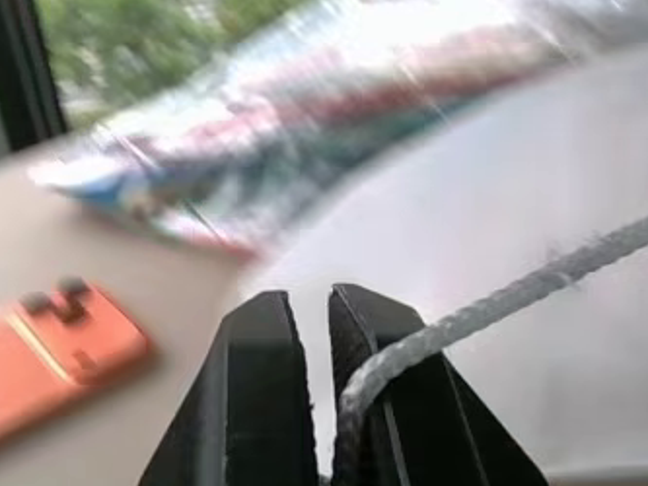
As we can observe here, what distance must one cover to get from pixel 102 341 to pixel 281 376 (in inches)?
10.30

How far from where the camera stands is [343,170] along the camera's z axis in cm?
41.5

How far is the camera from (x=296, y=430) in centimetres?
6.5

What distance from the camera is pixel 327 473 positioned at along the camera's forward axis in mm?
73

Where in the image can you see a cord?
(549, 273)

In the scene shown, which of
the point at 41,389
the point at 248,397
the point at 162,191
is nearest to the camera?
the point at 248,397

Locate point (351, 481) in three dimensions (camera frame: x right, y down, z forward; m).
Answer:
(0.002, 0.021, 0.068)

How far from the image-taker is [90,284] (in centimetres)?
34.8

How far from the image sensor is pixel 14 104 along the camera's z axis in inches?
36.09

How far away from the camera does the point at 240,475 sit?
0.061 meters

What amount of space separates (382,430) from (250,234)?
321 mm

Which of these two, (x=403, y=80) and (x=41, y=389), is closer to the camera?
(x=41, y=389)

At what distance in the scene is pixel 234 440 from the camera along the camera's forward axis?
0.063m

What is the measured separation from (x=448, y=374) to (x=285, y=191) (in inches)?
12.84

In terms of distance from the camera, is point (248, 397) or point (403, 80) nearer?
point (248, 397)

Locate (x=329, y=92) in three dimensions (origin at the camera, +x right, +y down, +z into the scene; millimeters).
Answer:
(2, -82, 427)

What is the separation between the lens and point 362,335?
0.076 m
